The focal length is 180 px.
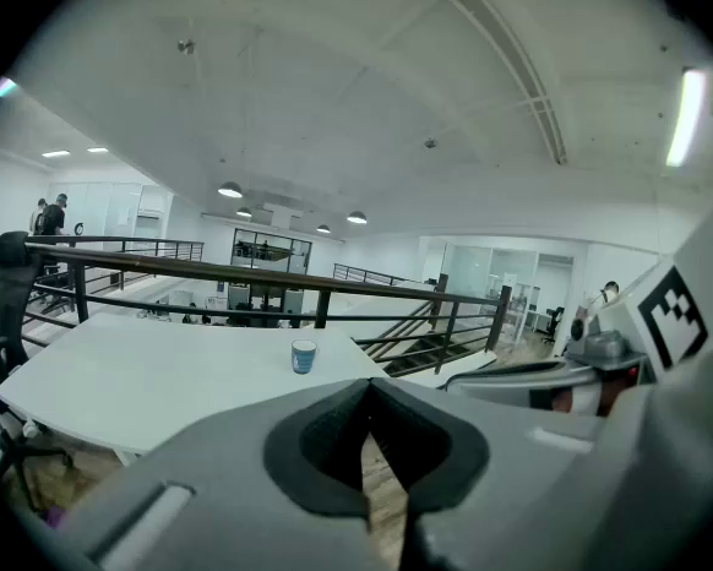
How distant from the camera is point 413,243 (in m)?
4.781

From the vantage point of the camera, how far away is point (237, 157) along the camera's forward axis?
3320 mm

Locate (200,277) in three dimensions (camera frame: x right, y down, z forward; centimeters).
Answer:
(-73.5, -4.2, 73.7)

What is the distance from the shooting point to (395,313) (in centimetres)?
324.3

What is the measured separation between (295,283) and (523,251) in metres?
5.468

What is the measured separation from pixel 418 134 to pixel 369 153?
1.098 metres

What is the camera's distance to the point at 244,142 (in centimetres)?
294.1

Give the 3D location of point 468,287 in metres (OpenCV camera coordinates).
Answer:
(3.133, 0.036, 4.655)

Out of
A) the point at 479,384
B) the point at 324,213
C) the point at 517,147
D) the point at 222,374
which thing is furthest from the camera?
the point at 324,213

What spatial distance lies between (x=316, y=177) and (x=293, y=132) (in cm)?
152.0

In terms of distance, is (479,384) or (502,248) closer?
(479,384)

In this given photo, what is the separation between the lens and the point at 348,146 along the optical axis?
320.5cm

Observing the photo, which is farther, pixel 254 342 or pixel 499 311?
pixel 499 311

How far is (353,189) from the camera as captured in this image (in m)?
4.848

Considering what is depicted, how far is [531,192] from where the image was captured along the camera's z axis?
2.266 meters

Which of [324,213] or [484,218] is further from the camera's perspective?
[324,213]

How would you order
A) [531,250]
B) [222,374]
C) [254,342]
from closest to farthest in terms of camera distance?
[222,374], [254,342], [531,250]

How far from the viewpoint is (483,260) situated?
4.423m

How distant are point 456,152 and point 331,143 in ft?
7.809

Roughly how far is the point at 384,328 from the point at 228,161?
500.8 centimetres

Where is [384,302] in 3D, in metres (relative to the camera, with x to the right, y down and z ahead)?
(0.469, 0.282, 3.117)

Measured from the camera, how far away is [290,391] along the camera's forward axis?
1.504ft

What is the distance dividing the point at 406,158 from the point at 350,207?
2.643 meters
